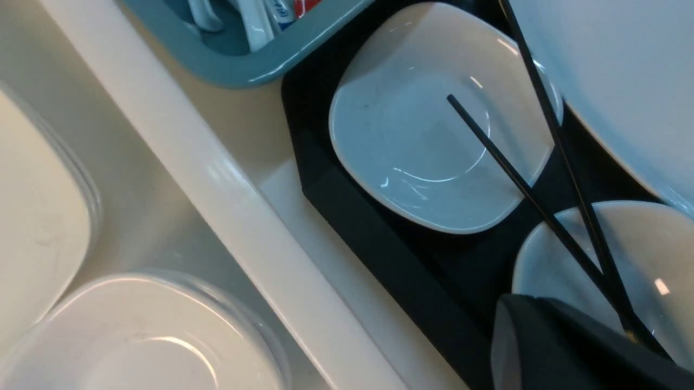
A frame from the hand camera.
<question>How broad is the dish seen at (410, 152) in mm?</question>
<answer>128</answer>
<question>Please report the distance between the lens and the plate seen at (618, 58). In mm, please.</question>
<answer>319</answer>
